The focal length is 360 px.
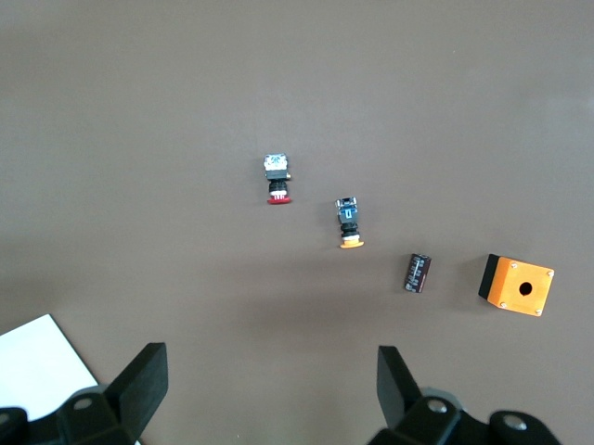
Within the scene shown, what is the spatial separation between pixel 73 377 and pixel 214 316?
0.826ft

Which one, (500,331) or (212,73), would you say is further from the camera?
(500,331)

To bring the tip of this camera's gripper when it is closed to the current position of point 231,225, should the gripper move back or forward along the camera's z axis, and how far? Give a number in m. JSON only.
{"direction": "forward", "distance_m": 0.444}

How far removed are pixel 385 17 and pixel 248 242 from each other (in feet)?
1.410

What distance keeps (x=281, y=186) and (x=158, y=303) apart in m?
0.298

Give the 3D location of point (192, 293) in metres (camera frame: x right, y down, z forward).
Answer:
(-0.185, 0.120, 0.621)

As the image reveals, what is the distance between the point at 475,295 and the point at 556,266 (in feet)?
0.482

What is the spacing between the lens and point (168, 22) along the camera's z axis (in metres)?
0.572

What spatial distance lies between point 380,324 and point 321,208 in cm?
22.8

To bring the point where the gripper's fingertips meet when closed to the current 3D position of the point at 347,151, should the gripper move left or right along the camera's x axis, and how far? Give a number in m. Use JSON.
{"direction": "right", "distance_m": 0.091}

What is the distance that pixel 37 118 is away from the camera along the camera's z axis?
58.9 centimetres

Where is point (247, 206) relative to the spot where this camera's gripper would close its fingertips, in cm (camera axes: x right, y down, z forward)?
(-7.7, -8.9, 44.1)

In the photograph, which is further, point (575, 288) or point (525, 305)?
point (575, 288)

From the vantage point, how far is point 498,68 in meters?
0.580

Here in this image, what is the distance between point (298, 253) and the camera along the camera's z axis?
0.614 metres

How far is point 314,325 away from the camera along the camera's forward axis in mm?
628

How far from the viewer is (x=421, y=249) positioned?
0.613 metres

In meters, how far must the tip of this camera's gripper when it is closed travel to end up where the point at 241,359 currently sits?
0.512

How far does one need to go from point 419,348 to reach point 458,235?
0.684ft

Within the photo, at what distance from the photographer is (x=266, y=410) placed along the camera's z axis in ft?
2.116

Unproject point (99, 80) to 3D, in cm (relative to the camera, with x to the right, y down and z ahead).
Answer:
(-32.7, -23.6, 58.2)

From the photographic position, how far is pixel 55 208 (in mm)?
606

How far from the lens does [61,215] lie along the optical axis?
607 mm

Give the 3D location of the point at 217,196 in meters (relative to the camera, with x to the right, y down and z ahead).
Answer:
(-0.137, -0.047, 0.603)

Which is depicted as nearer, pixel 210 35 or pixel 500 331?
pixel 210 35
